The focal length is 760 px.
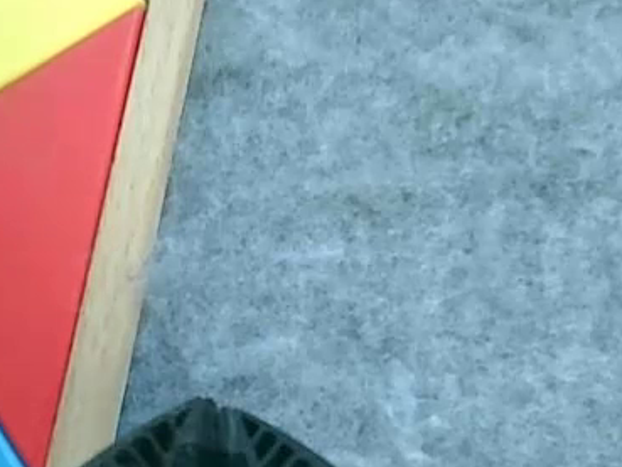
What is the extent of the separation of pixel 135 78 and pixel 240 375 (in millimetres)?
62

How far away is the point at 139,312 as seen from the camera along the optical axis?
14.2cm

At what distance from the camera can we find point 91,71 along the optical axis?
0.152 m

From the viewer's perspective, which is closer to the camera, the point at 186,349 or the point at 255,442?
the point at 255,442

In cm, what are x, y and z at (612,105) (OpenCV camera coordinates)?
(6.1, -2.6, 16.2)

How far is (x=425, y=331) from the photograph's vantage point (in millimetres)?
146

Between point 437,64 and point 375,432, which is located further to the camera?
point 437,64

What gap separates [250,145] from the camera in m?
0.157

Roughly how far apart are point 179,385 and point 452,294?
55mm

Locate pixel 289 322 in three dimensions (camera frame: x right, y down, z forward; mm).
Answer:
(-4, 17, 146)

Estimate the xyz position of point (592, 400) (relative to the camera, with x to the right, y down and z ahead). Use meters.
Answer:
(0.052, 0.031, 0.144)

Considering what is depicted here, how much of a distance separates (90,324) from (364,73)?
76mm

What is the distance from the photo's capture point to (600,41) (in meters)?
0.166

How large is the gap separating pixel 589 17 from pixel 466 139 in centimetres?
3.9

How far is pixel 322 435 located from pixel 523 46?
9.1cm

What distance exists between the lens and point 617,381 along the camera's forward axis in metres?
0.145

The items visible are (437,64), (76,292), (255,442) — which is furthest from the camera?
(437,64)

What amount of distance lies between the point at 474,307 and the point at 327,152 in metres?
0.043

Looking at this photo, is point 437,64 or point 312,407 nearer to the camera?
point 312,407

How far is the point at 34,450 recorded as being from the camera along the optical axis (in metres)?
0.129

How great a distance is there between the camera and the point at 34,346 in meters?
0.135

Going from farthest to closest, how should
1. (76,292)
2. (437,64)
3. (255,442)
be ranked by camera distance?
(437,64) → (76,292) → (255,442)

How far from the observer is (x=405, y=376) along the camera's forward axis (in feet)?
0.471
